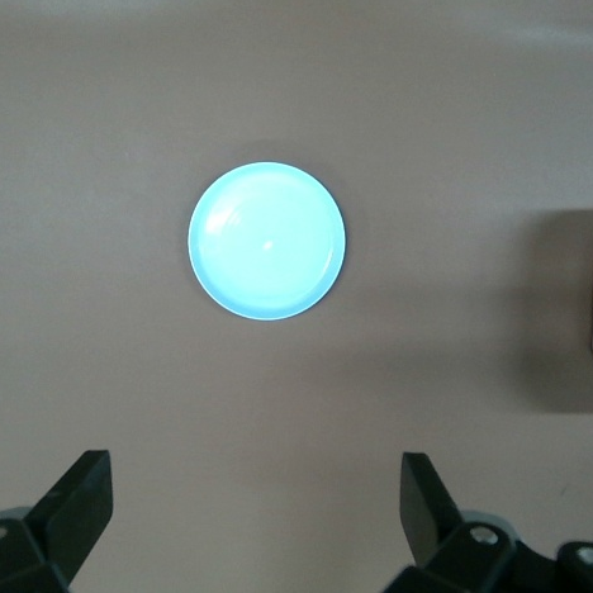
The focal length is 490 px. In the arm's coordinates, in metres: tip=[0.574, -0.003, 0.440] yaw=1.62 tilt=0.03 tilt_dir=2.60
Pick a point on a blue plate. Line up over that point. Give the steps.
Blue plate: pixel (266, 228)
Going straight down, the gripper lands at: (273, 321)
Error right in the image ≈ -0.006 m
Error up in the image ≈ 0.113 m
Image right, in the arm's axes = (cos(yaw), sin(yaw)) = (cos(1.62), sin(1.62)) = (-0.049, 0.999)
Image up, in the arm's axes = (-sin(yaw), cos(yaw)) = (-0.999, -0.049)
Move = error right * image right + error up * image up = -0.006 * (-0.049, 0.999) + 0.113 * (-0.999, -0.049) = (-0.113, -0.012) m
New position = tip + move = (0.574, -0.003) + (-0.113, -0.012) = (0.461, -0.015) m
Length of the move = sqrt((-0.113)^2 + (-0.012)^2) = 0.114 m
Lined up to begin with (within 0.02 m)? 0.114 >= 0.02, so no
